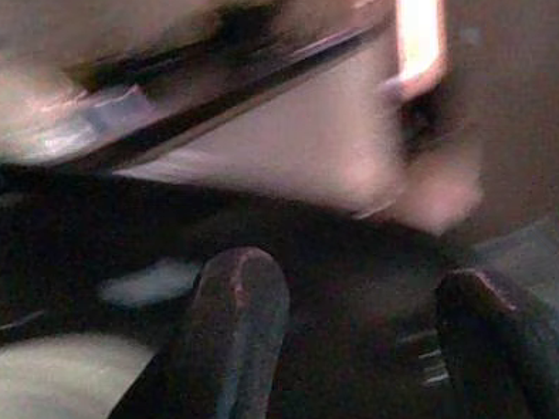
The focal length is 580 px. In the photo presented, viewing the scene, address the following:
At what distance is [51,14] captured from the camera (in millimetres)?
904

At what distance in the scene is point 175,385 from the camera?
2.60 inches

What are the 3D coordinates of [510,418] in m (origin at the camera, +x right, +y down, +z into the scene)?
(0.028, 0.025, 0.068)

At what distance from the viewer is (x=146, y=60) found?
89.1 cm

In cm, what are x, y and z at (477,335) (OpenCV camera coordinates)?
(2.8, 1.8, 8.1)

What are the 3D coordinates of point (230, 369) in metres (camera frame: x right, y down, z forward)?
(-0.006, 0.019, 0.068)

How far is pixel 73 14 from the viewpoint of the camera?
0.900 metres

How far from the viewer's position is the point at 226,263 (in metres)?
0.089

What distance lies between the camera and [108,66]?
2.897ft

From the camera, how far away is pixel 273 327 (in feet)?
0.286

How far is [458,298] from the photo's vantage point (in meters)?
0.090

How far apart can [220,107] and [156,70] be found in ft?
0.356

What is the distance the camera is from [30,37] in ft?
3.025
